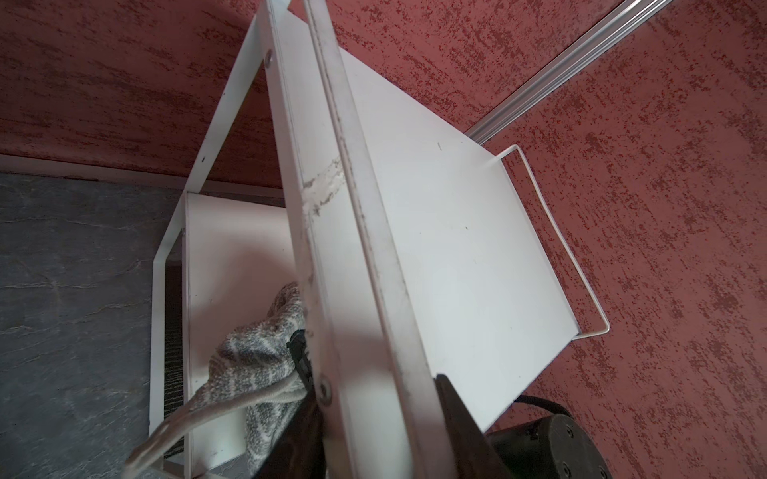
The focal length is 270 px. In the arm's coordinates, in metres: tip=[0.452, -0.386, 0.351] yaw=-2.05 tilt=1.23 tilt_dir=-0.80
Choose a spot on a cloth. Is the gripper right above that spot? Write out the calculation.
Cloth: at (249, 346)
Spot straight below the gripper: (381, 389)
Error right in the picture: about -0.008 m
Error up in the picture: about 0.042 m
Picture right, in the arm's axes = (cos(yaw), sin(yaw)) = (cos(-2.05), sin(-2.05)) = (-0.461, -0.887)
Picture up, in the arm's axes = (-sin(yaw), cos(yaw)) = (0.887, -0.461)
Move = error right * picture right + error up * picture up = -0.008 * (-0.461, -0.887) + 0.042 * (0.887, -0.461) = (0.041, -0.012) m
Goal = tip + move = (0.452, -0.386) + (0.041, -0.012) = (0.493, -0.398) m
Length of the move = sqrt(0.041^2 + (-0.012)^2) = 0.043 m
Lined up (within 0.02 m)? 0.043 >= 0.02, so no
